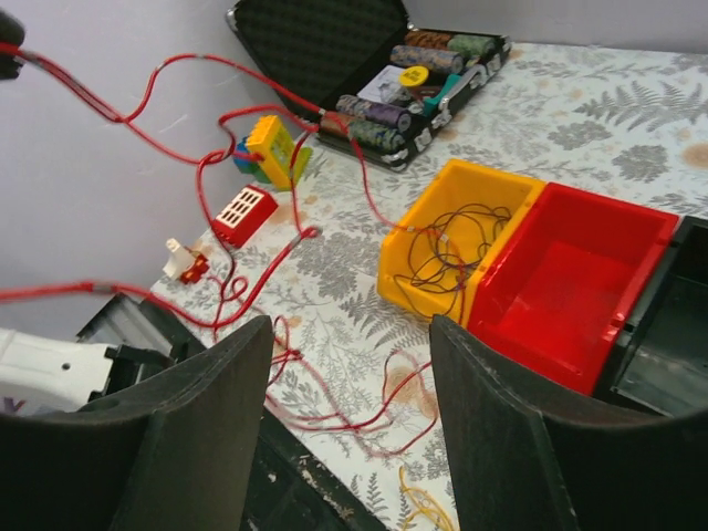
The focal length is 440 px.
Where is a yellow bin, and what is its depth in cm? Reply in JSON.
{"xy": [470, 188], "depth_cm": 52.1}
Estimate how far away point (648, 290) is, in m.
0.349
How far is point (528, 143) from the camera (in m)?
0.594
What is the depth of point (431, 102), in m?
0.667
